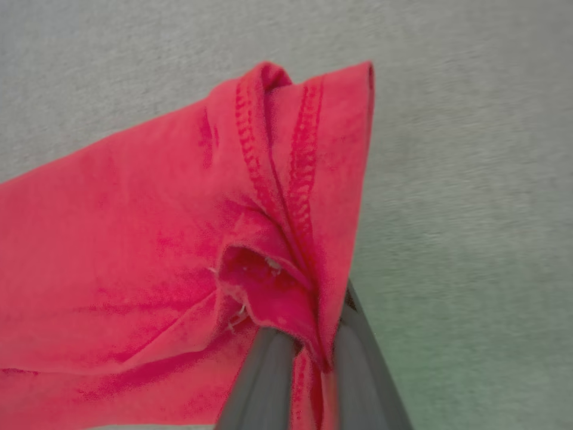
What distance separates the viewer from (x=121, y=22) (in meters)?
0.210

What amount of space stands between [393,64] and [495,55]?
0.057 m

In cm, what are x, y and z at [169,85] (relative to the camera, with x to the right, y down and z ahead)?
(-7.2, -8.0, 18.6)

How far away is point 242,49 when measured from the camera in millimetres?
182

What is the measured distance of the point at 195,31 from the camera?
193mm

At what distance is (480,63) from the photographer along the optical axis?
15.6 centimetres

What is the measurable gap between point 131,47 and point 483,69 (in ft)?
0.726

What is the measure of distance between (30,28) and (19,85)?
0.184 feet

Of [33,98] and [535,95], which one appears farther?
[33,98]

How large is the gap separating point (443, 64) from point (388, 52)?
0.032m

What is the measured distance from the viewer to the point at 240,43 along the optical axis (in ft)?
0.603

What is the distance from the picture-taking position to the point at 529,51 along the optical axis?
15.1 centimetres

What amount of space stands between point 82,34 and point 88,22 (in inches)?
0.44

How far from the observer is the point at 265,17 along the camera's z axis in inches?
7.31

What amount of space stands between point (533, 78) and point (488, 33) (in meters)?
0.036

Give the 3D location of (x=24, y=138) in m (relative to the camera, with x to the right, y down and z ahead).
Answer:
(-0.174, -0.050, 0.200)

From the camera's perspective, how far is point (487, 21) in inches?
6.25

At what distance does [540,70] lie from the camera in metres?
0.149

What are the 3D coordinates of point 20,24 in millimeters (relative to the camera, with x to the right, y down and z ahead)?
(-214, -153, 237)

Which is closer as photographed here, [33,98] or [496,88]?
[496,88]
